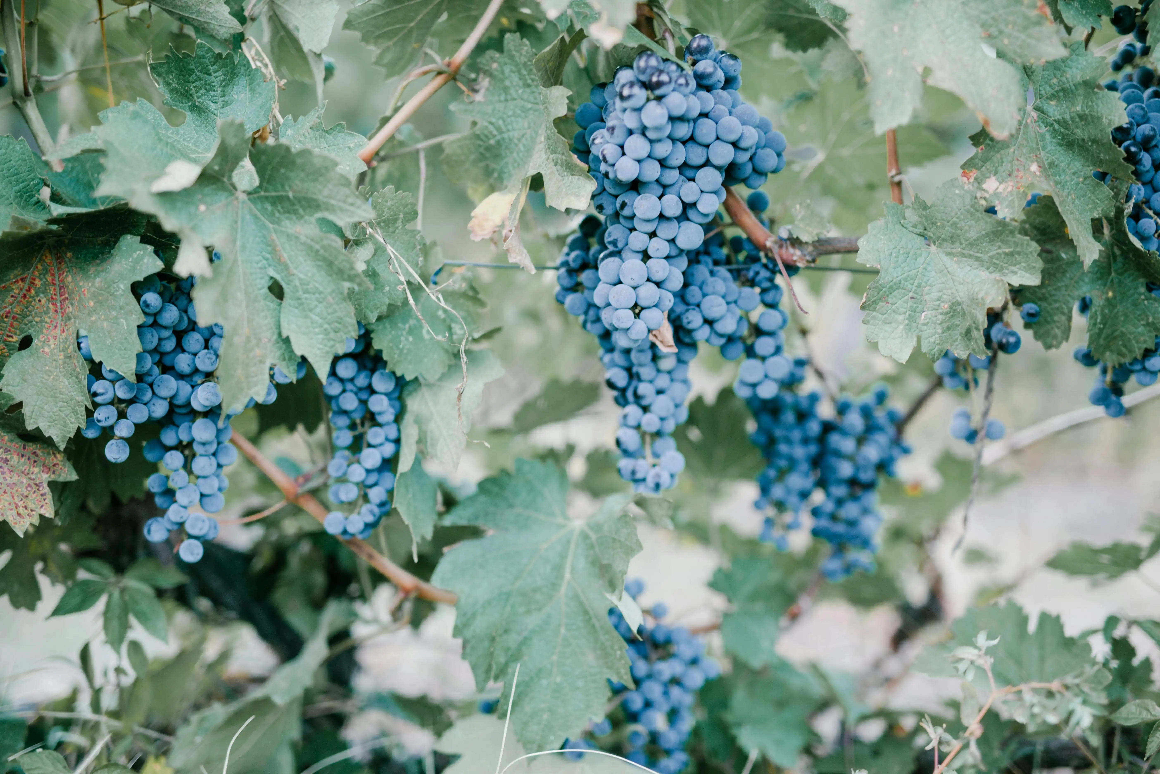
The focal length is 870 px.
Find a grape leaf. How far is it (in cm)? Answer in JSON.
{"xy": [541, 599], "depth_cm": 47.1}
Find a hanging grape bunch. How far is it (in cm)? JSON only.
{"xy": [173, 411], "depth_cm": 42.4}
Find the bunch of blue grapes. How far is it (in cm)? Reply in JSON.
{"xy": [665, 177], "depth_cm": 39.9}
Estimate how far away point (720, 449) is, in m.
0.647
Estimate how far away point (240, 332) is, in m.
0.371
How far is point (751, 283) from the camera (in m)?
0.467
